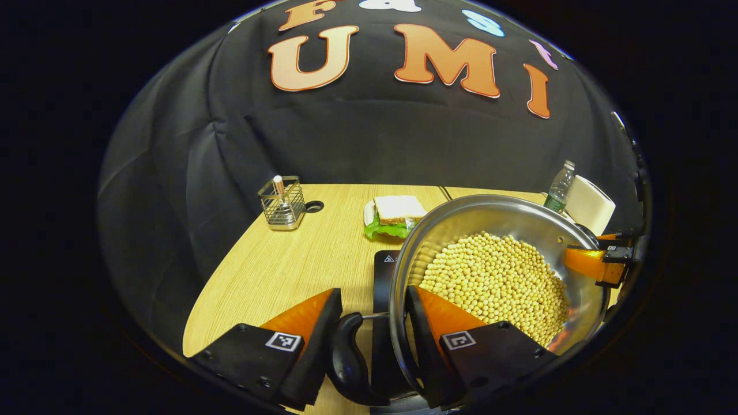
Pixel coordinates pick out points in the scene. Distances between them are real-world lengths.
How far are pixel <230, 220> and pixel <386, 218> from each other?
Close to 596 mm.
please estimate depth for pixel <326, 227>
Close to 419 mm.
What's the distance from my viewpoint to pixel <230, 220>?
562 mm or so.
